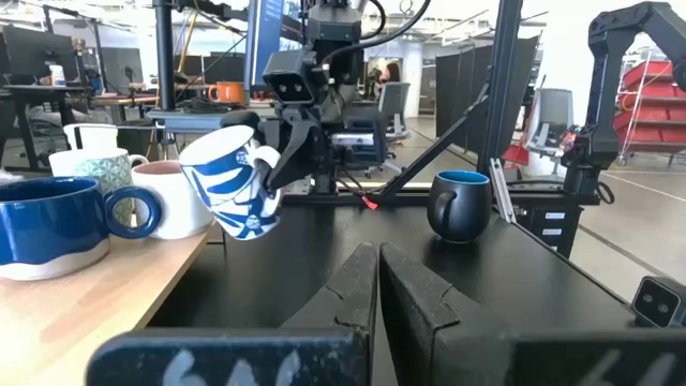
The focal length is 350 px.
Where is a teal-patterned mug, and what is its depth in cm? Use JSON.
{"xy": [103, 164], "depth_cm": 43.1}
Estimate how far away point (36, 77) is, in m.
3.363
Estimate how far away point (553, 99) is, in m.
3.725
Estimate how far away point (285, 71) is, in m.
0.337
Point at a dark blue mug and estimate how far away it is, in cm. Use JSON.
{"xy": [58, 221], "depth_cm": 34.7}
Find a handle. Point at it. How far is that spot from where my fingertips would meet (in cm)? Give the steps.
Where the fingertips would meet: pixel (378, 257), depth: about 11.0 cm
Handle: pixel (130, 192), depth: about 40.7 cm
Forward = object depth - fingertip depth = 40.7 - 11.0 = 29.7 cm
Right of the fingertips: about -26.5 cm
Down from the fingertips: about -2.4 cm
Distance = sqrt(forward^2 + right^2 + down^2) = sqrt(29.7^2 + (-26.5)^2 + (-2.4)^2) = 39.9 cm
